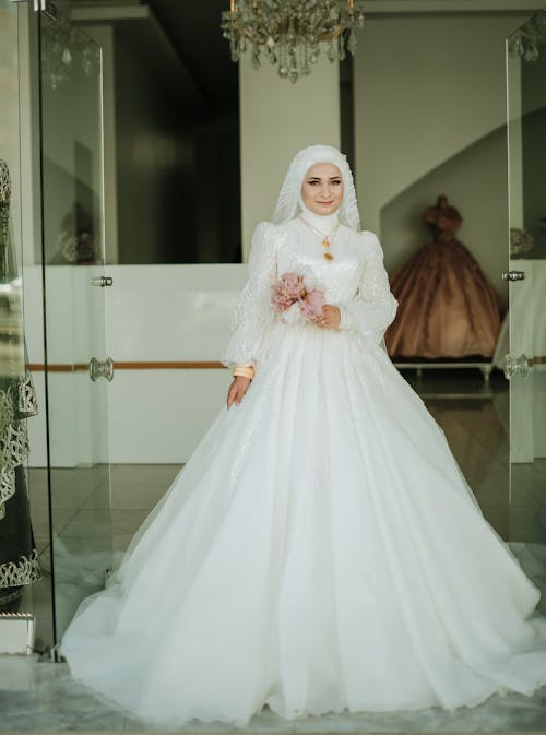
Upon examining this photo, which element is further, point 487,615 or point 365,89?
point 365,89

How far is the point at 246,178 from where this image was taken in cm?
688

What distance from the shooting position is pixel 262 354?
356 centimetres

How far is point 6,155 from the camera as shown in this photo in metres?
3.59

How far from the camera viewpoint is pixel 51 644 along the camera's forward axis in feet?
11.7

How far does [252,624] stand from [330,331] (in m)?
1.03

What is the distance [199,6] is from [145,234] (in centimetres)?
266

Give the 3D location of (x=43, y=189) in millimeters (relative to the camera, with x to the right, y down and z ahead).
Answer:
(-728, -564, 3346)

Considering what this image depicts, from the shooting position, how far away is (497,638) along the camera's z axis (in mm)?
3252

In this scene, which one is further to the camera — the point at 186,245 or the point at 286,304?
the point at 186,245

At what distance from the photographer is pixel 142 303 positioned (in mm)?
6781

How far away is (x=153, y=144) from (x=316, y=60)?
5.80 meters

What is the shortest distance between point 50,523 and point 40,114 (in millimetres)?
1306

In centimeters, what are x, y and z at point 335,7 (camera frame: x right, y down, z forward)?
(34, -197, 578)

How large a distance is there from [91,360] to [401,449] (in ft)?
4.02

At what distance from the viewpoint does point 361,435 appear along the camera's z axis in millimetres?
3311

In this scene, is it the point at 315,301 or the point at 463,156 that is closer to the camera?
the point at 315,301

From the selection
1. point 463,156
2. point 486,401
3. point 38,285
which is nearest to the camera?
point 38,285

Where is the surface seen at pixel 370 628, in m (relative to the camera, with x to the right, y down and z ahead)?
(0.28, 0.74, 3.00)

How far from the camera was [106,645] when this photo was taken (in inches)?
131

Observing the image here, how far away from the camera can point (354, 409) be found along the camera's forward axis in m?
3.38

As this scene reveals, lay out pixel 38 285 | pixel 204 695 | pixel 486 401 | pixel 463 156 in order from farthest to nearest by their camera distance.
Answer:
pixel 463 156 → pixel 486 401 → pixel 38 285 → pixel 204 695

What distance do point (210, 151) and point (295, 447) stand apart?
13.6m
